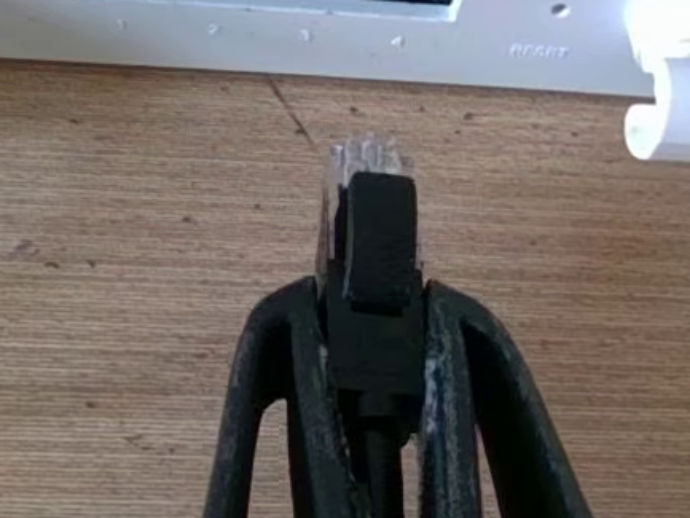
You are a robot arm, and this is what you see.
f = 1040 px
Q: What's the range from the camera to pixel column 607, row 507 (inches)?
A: approximately 5.8 in
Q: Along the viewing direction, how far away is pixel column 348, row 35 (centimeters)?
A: approximately 16.8 cm
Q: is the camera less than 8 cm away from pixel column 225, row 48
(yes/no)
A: no
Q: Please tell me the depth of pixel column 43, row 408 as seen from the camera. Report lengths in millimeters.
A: approximately 144 mm
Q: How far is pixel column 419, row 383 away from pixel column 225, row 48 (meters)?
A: approximately 0.081 m
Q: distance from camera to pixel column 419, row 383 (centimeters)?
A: approximately 11.0 cm
